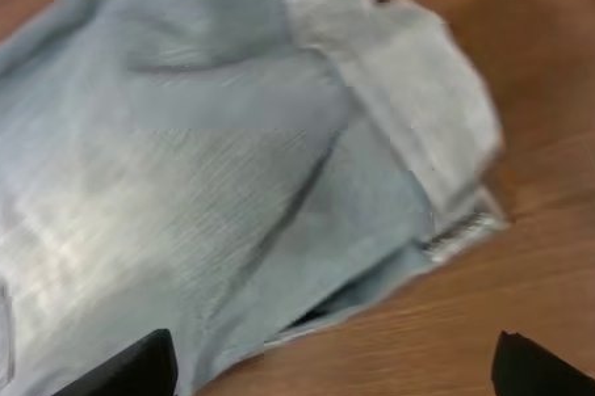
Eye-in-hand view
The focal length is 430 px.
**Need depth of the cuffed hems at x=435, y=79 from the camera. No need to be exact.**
around 179 mm

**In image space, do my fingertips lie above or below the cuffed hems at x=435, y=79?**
below

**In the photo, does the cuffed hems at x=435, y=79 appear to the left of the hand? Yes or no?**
no

